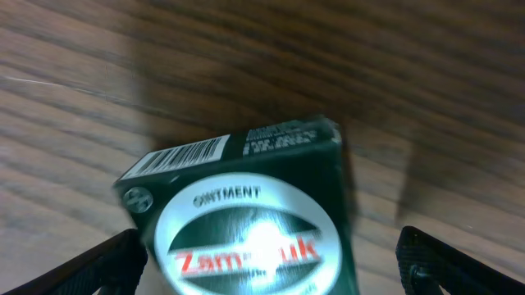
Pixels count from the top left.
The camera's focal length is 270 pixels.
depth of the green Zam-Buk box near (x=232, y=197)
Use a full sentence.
The distance between the lens and the green Zam-Buk box is 2.9 in.
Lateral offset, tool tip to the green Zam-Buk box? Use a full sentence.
The side-to-side move that centers the gripper on the green Zam-Buk box is 0.3 in left.
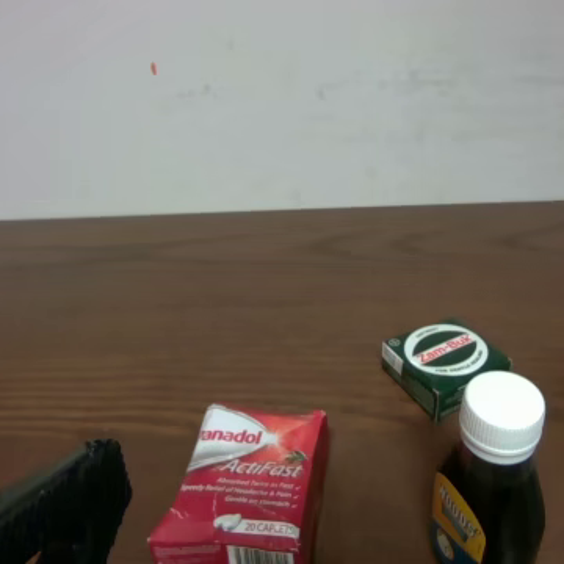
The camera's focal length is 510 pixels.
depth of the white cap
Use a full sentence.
The distance between the lens and the white cap is 7.1 in.
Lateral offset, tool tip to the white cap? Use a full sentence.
The side-to-side move that centers the gripper on the white cap is 2.1 in right.
